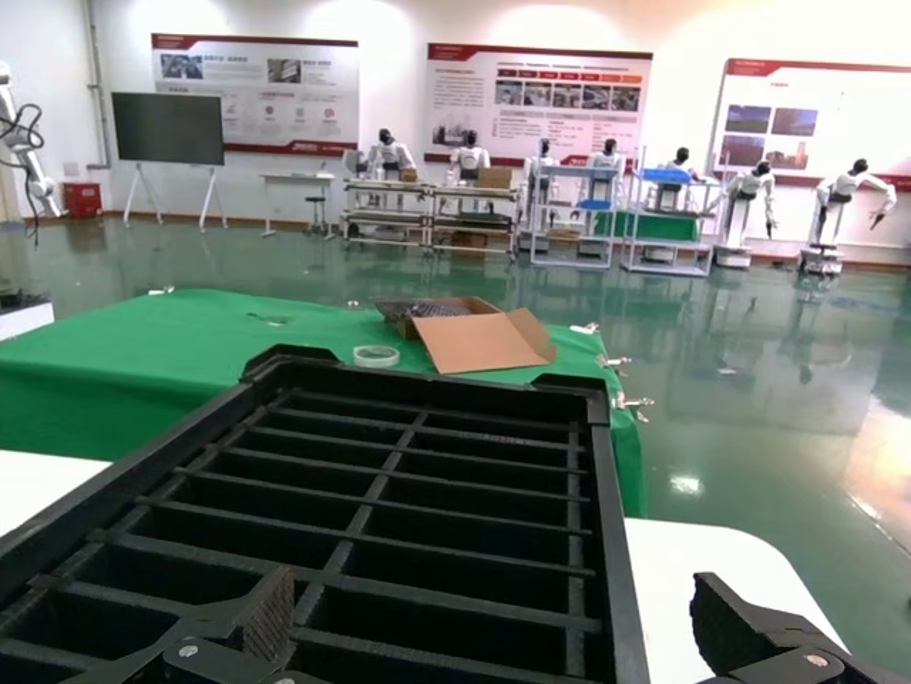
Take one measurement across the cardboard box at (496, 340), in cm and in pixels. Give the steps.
Actual span ≈ 24.6 cm
Opposite edges: (425, 347), (549, 336)
Apparent span = √((549 − 425)² + (347 − 336)²) = 124 px
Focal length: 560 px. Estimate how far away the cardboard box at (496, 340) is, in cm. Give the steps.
Distance from the camera = focal length × actual span ÷ apparent span = 560 × 24.6 ÷ 124 = 111.1 cm
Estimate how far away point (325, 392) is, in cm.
55.0
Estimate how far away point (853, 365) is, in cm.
371.6
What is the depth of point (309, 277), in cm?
500.9
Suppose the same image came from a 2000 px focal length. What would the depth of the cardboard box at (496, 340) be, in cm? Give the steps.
Distance from the camera = focal length × actual span ÷ apparent span = 2000 × 24.6 ÷ 124 = 396.8 cm
